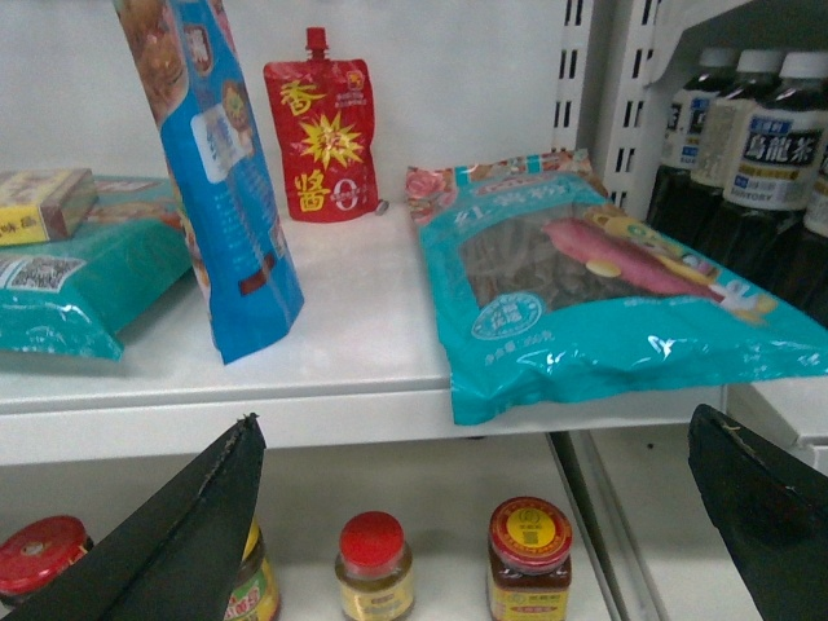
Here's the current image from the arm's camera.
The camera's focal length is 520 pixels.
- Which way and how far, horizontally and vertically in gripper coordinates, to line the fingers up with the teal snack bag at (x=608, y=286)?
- Right by 9.7 centimeters, down by 6.3 centimeters.
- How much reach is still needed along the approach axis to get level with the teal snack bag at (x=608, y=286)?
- 19.1 centimeters.
